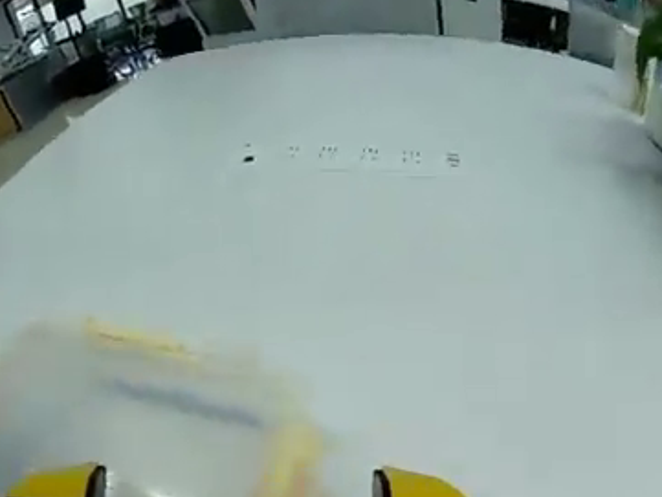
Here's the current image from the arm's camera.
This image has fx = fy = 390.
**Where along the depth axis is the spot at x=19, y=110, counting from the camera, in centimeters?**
Maybe 317.9 cm.

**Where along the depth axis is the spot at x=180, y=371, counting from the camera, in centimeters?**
Maybe 22.0 cm.

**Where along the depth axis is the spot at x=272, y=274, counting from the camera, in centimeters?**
Maybe 27.6 cm.

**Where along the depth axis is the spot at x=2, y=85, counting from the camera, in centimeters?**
Maybe 289.4 cm.

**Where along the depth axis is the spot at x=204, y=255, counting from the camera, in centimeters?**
Maybe 29.7 cm.

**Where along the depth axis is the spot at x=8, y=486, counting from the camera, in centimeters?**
Maybe 14.9 cm.

